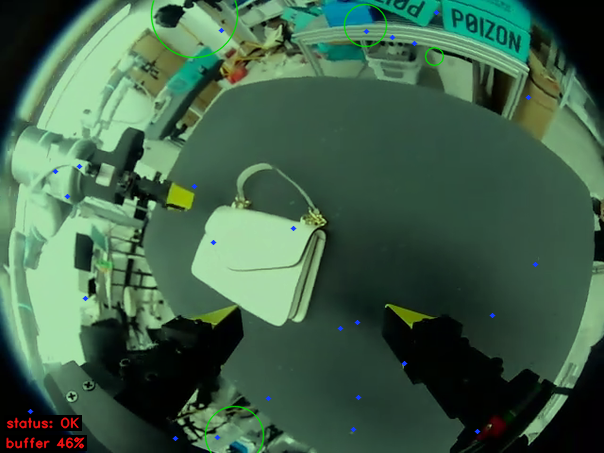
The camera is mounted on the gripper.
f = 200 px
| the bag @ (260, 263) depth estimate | 246 mm. |
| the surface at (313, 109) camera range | 351 mm. |
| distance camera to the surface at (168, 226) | 482 mm. |
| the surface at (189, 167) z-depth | 501 mm. |
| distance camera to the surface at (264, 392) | 259 mm. |
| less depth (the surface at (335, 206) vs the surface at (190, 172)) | The surface at (335, 206). |
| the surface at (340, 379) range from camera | 223 mm. |
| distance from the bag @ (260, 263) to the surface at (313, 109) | 317 mm. |
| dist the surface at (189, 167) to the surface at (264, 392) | 610 mm. |
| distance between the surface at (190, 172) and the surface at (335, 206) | 466 mm. |
